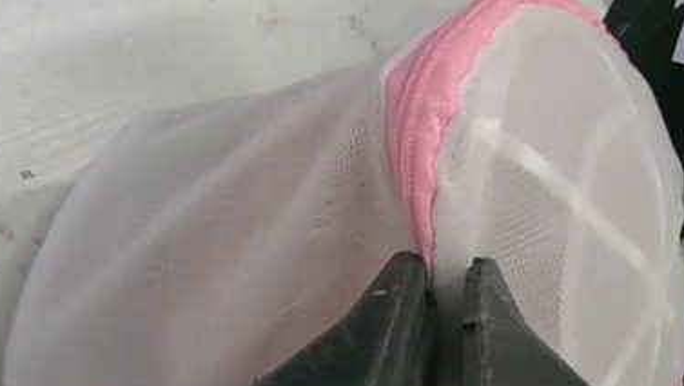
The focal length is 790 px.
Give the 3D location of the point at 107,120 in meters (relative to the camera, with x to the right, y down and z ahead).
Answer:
(-0.082, -0.026, 0.300)

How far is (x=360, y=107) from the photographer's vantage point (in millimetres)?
154

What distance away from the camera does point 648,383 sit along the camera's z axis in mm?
166

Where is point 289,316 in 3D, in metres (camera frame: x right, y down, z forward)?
(-0.010, 0.024, 0.160)

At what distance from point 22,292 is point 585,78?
168 mm

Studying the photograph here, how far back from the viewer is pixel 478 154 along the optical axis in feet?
0.451

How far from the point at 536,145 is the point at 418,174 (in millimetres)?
27

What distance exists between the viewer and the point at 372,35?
16.83 inches

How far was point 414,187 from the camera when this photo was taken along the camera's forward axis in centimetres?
13.3

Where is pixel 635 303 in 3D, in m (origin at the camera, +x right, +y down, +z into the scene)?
(0.063, 0.024, 0.162)

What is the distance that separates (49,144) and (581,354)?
20.0 cm

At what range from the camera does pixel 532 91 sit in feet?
0.483

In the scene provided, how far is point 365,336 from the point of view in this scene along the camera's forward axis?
0.101 m

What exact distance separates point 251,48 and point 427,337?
0.268m

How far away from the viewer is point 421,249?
13.3 cm

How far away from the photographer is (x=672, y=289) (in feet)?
0.566

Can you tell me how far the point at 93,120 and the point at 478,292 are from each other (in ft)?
0.699
